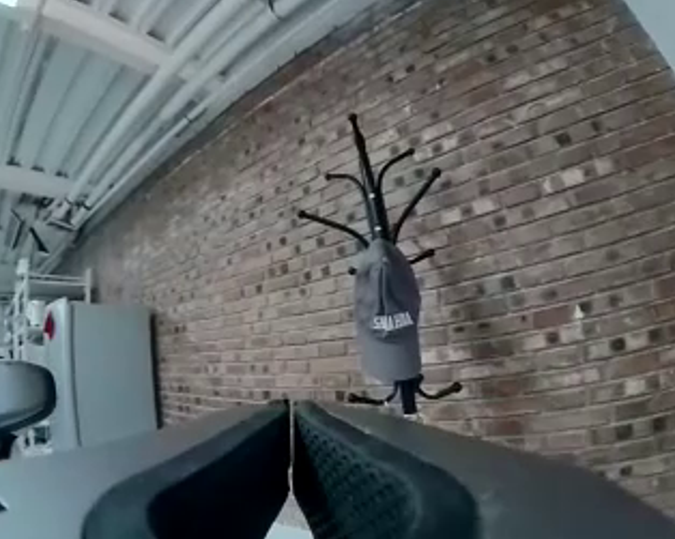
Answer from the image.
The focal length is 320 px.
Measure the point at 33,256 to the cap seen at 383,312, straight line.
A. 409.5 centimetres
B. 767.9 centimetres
A
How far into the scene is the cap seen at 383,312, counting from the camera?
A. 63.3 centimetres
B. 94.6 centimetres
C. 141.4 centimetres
A
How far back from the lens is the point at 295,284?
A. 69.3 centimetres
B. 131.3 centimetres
B
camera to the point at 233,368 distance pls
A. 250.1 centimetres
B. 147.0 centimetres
B
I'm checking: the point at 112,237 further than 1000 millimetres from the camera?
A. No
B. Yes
B
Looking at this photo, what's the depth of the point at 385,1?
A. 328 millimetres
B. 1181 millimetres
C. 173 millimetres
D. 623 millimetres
B
